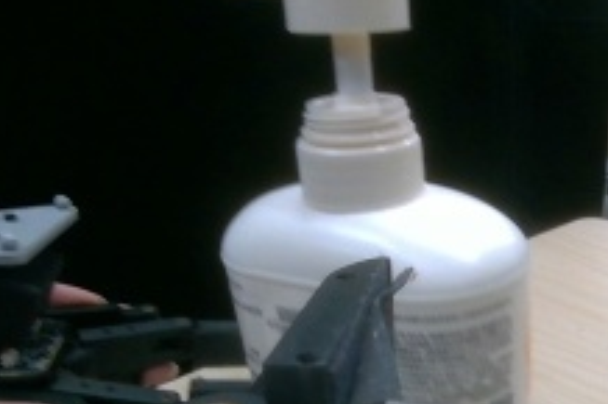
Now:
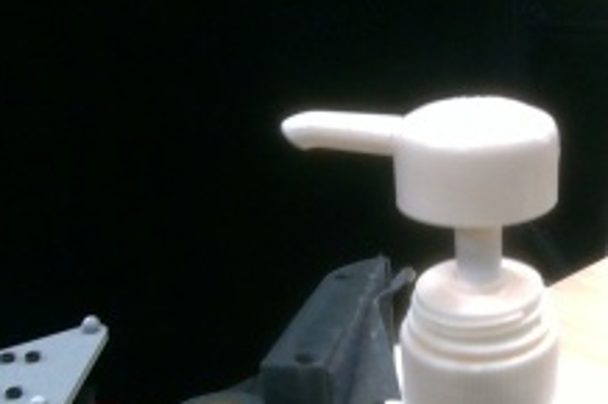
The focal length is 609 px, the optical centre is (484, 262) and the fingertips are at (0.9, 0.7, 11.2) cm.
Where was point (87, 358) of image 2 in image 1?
[58, 223]
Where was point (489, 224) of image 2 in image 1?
[349, 32]
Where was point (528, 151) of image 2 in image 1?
out of view
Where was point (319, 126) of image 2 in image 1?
out of view
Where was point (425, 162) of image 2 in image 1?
out of view
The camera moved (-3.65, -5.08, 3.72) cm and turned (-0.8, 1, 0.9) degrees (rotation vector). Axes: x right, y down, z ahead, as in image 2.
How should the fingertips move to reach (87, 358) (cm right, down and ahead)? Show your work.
Same point in image 1: (58, 223)
Lens distortion: small
Corrected for the turn = (58, 223) rotated by (0.8, -1, -0.9) degrees = (41, 221)
Disparity in y = 221 - 358 = -137 px
Pixels from centre = 221 - 262 = -41 px
Depth = (focal length * move down - pixels from centre * move ahead) / disparity = (609 * (-5.08) - (-41) * 3.72) / (-137) = (-3093.72 - (-152.52)) / (-137) = -2941.2 / (-137) = 21.5 cm
Right of the camera ~ -14.2 cm
Down from the camera ~ 3.4 cm
From the fingertips = (right, down, depth) - fingertips = (-14.2, 3.4, 21.5) - (0.9, 0.7, 11.2) = (-15.1, 2.7, 10.3) cm
Between the fingers? no
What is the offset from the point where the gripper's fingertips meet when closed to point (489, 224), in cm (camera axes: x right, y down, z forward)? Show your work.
Same point in image 1: (349, 32)
Lens distortion: small
Corrected for the turn = (349, 32) rotated by (0.8, -1, -0.9) degrees = (333, 24)
Disparity in y = 24 - 224 = -200 px
Pixels from centre = 24 - 262 = -238 px
Depth = (focal length * move down - pixels from centre * move ahead) / disparity = (609 * (-5.08) - (-238) * 3.72) / (-200) = (-3093.72 - (-885.36)) / (-200) = -2208.36 / (-200) = 11.0 cm
Right of the camera = (x - centre x) * depth / focal length = (489 - 484) * 11.0 / 609 = 0.1 cm
Down from the camera = (y - centre y) * depth / focal length = (224 - 262) * 11.0 / 609 = -0.7 cm
From the fingertips = (right, down, depth) - fingertips = (0.1, -0.7, 11.0) - (0.9, 0.7, 11.2) = (-0.8, -1.4, -0.2) cm
Between the fingers? maybe
